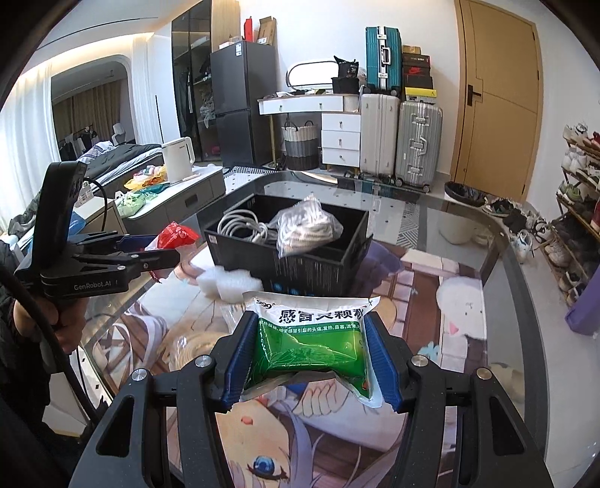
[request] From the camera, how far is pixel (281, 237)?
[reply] 0.7 ft
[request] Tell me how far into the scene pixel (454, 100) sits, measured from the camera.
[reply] 4.7 ft
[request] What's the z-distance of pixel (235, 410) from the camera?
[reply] 0.5 ft
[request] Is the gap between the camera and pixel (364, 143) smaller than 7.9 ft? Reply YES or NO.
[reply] YES
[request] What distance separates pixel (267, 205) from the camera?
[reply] 1.1 ft
